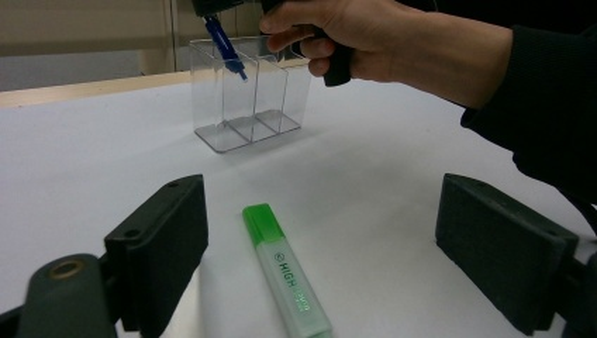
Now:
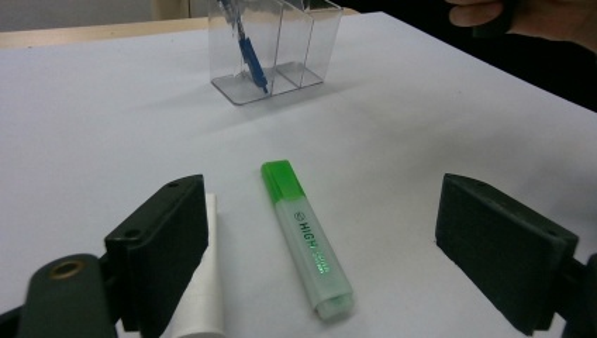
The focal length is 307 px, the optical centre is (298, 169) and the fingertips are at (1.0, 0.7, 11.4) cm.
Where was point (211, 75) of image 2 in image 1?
[195, 125]
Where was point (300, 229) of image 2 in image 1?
[280, 269]
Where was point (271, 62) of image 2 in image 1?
[250, 111]
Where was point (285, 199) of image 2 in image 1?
[265, 241]
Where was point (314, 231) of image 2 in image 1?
[294, 271]
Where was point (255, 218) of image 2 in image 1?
[237, 262]
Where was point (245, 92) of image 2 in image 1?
[227, 140]
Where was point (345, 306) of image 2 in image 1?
out of view
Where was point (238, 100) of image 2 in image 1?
[220, 148]
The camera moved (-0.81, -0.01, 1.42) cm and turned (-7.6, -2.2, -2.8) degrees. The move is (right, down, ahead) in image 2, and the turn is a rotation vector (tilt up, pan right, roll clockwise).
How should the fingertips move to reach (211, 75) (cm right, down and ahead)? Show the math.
Same point in image 1: (195, 125)
Lens distortion: small
Without the rotation = (195, 125) rotated by (7.6, 2.2, 2.8) degrees = (208, 78)
Disparity in x = 208 - 211 = -3 px, too small to triangulate
Estimated depth ~ 32.7 cm
Right of the camera = (x - centre x) * depth / focal length = (211 - 298) * 32.7 / 307 = -9.3 cm
Down from the camera = (y - centre y) * depth / focal length = (75 - 169) * 32.7 / 307 = -10.0 cm
From the fingertips = (right, down, depth) - fingertips = (-9.3, -10.0, 32.7) - (1.0, 0.7, 11.4) = (-10.3, -10.7, 21.3) cm
Between the fingers? no
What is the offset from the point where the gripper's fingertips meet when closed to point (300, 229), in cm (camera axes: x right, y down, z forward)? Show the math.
Same point in image 1: (280, 269)
Lens distortion: small
Without the rotation = (280, 269) rotated by (7.6, 2.2, 2.8) degrees = (288, 225)
Disparity in x = 288 - 300 = -12 px
Pixels from centre = 288 - 298 = -10 px
Depth = (focal length * move right - pixels from centre * move ahead) / disparity = (307 * (-0.81) - (-10) * 1.42) / (-12) = (-248.67 - (-14.2)) / (-12) = -234.47 / (-12) = 19.5 cm
Right of the camera = (x - centre x) * depth / focal length = (300 - 298) * 19.5 / 307 = 0.1 cm
Down from the camera = (y - centre y) * depth / focal length = (229 - 169) * 19.5 / 307 = 3.8 cm
From the fingertips = (right, down, depth) - fingertips = (0.1, 3.8, 19.5) - (1.0, 0.7, 11.4) = (-0.9, 3.1, 8.1) cm
Between the fingers? no
